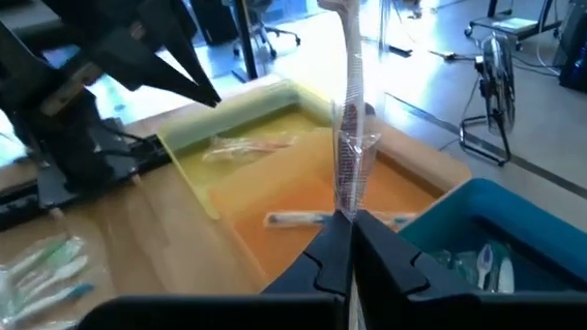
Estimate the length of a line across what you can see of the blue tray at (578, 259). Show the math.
Real size: about 7.7 cm
Opposite edges: (515, 283), (545, 211)
Size in pixels = sqrt((545 - 515)^2 + (283 - 211)^2) = 78 px
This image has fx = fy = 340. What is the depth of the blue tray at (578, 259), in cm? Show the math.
Distance from the camera = focal length * real size / size in pixels = 340 * 7.7 / 78 = 33.6 cm
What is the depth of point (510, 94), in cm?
163.0
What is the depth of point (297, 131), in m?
0.575
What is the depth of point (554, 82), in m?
2.418
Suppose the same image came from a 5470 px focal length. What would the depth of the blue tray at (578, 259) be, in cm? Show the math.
Distance from the camera = focal length * real size / size in pixels = 5470 * 7.7 / 78 = 540.0 cm
